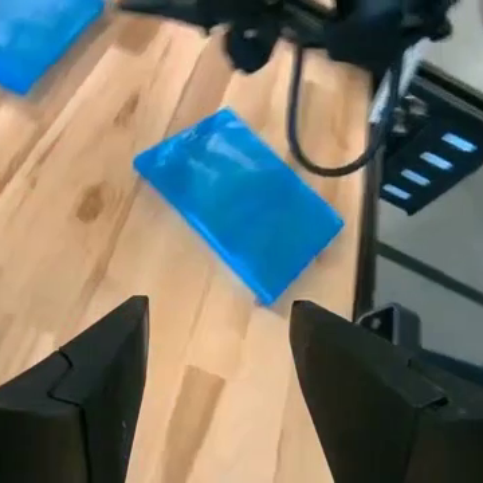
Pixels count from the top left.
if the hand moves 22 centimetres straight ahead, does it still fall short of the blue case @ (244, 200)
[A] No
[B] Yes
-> [B] Yes
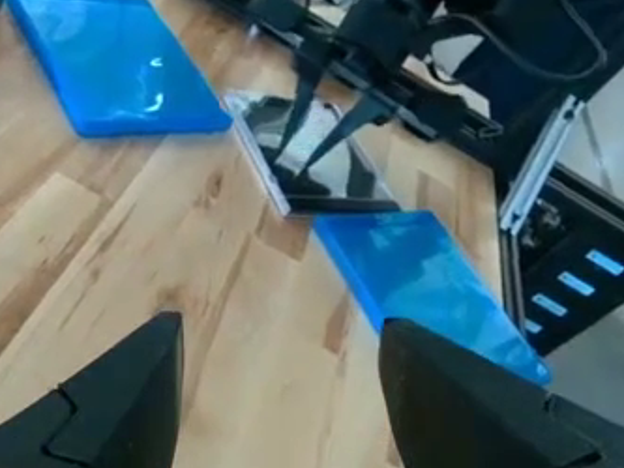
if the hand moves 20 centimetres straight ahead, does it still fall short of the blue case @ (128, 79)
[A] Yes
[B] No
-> [A] Yes
